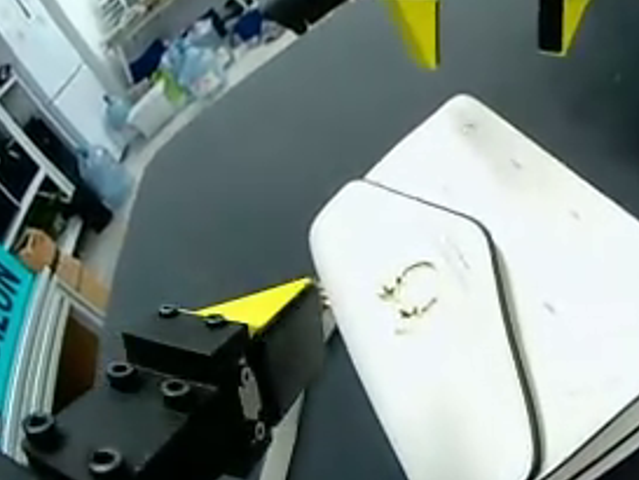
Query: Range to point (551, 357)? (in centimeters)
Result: Roughly 15.8 cm.
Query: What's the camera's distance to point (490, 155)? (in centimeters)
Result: The camera is 22.9 cm from point (490, 155).
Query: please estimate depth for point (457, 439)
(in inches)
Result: It's 6.5 in away.
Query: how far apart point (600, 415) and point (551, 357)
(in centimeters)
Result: About 3.0 cm, straight-line.
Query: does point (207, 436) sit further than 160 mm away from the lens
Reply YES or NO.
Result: NO
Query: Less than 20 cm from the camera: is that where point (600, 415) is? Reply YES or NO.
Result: YES
